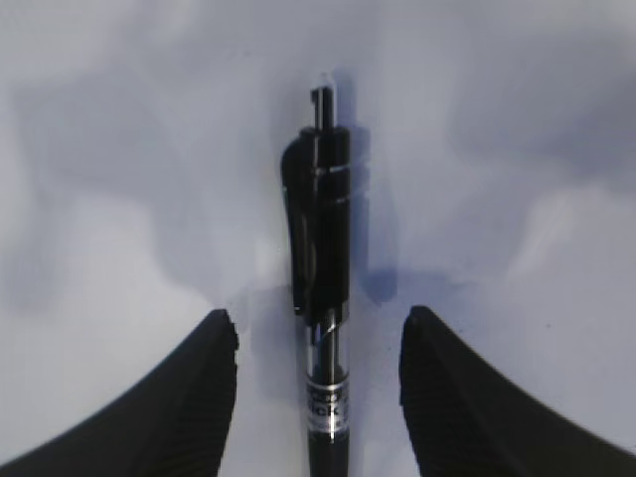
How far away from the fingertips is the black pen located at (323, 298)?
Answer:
Approx. 7 millimeters
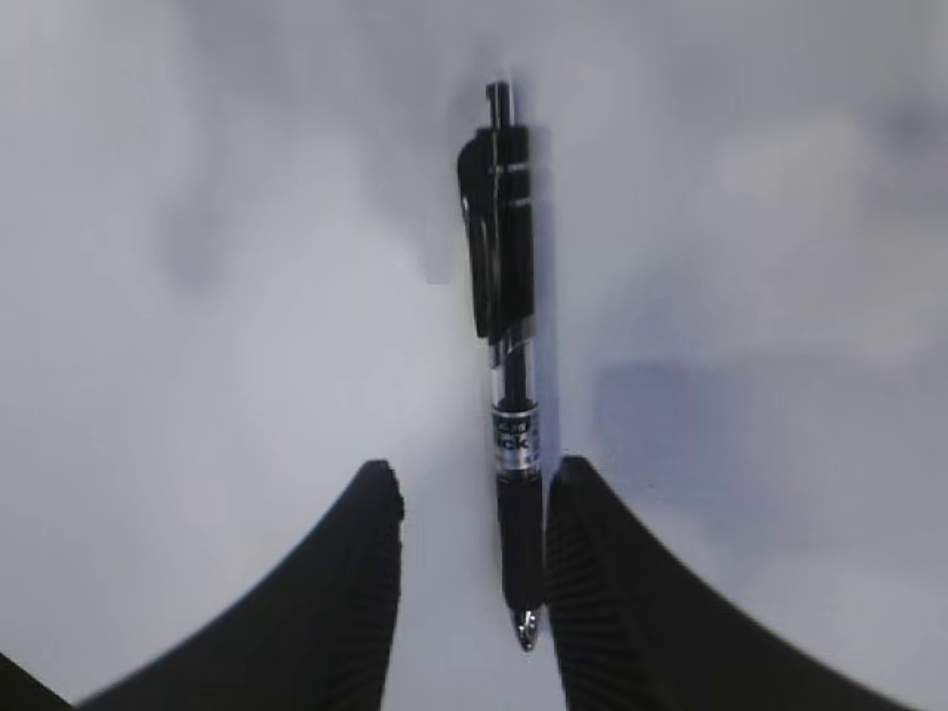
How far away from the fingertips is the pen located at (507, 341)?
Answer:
Approx. 52 millimeters
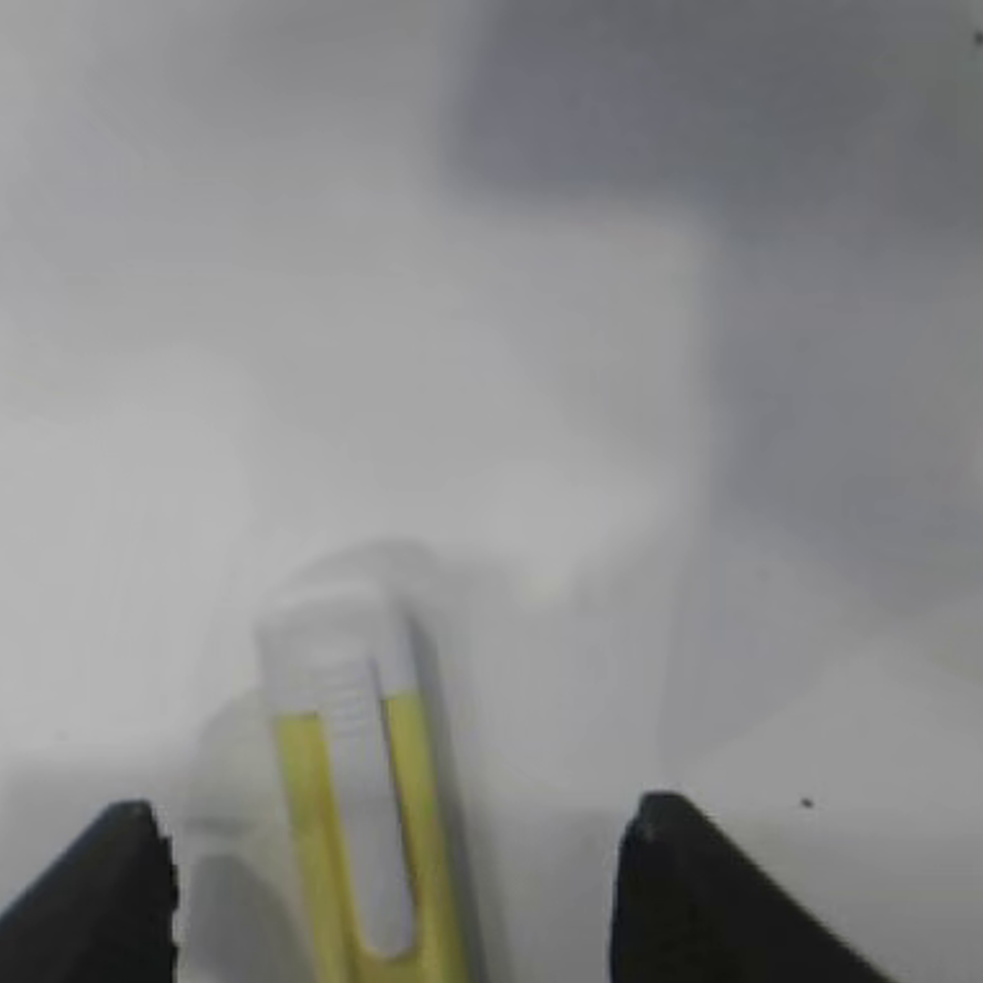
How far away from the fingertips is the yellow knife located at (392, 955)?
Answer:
Approx. 15 millimeters
